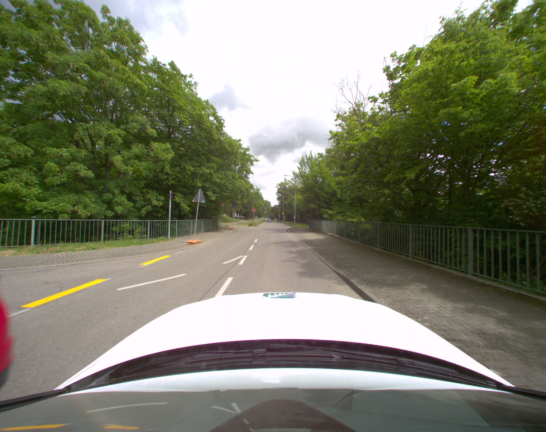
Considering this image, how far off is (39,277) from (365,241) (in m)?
10.5

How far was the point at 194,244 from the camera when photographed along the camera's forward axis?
10.8 metres

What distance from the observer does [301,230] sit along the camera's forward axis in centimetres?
2139

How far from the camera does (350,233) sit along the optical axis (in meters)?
12.0

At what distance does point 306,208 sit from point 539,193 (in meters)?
29.4

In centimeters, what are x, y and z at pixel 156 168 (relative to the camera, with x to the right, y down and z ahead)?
(-685, -260, 1166)

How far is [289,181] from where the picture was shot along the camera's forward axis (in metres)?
65.5

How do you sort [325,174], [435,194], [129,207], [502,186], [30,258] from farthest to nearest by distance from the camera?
[325,174] → [129,207] → [435,194] → [502,186] → [30,258]

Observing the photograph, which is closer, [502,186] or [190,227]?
[502,186]

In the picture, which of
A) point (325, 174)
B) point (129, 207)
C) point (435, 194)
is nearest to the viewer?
point (435, 194)

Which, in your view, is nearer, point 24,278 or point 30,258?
point 24,278

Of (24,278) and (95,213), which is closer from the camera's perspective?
(24,278)

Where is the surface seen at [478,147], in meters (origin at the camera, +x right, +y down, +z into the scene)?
(5.84, -1.91, 5.93)

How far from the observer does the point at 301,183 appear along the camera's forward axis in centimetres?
2115

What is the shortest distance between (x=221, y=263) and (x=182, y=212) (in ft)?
36.5

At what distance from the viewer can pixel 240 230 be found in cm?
2211

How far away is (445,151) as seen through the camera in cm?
615

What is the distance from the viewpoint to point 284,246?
35.7 feet

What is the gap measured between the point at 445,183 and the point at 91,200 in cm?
1574

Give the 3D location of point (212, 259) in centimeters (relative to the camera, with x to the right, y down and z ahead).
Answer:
(-231, 156, 730)

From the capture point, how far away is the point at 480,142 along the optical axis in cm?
510

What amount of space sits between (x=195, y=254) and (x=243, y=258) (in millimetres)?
2085

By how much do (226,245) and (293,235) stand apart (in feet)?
23.3
